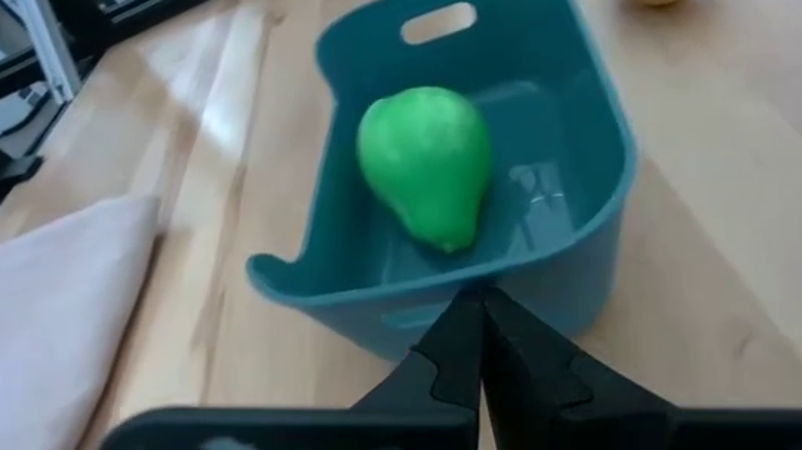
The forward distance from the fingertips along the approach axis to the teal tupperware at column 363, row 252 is 0.076 m.
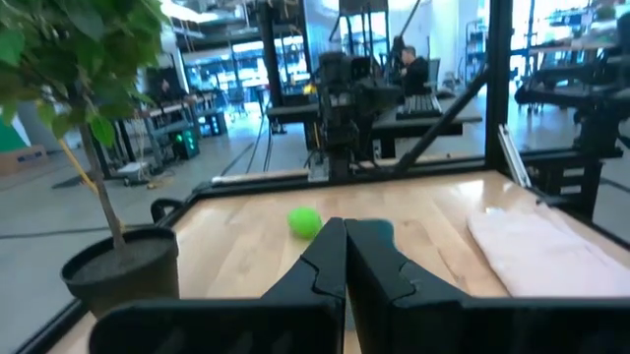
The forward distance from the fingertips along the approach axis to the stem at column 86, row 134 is 0.225 m.
